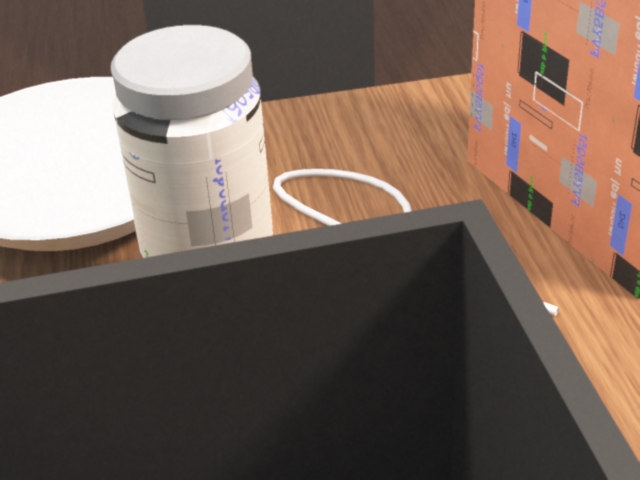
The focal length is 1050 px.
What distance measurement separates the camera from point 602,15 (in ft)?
1.607

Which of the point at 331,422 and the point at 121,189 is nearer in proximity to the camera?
the point at 331,422

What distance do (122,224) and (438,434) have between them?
0.240 m

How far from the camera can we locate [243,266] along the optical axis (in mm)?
311

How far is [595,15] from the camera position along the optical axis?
494mm

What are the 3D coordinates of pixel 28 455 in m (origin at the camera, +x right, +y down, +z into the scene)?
(-0.094, 0.069, 0.338)

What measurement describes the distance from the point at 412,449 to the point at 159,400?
98 mm

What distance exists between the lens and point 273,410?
35.1 cm

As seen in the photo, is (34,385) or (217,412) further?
(217,412)

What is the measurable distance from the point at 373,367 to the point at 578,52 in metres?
0.239

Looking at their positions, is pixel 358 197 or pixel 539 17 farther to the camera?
pixel 358 197

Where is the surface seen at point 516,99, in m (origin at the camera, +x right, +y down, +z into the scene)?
(0.107, -0.077, 0.575)

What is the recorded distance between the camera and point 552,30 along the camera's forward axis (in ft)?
1.727

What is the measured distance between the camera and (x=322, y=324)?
1.090 feet

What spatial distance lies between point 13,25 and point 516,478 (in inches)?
84.88

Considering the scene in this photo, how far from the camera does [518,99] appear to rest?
57.3cm

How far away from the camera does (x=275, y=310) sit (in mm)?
324
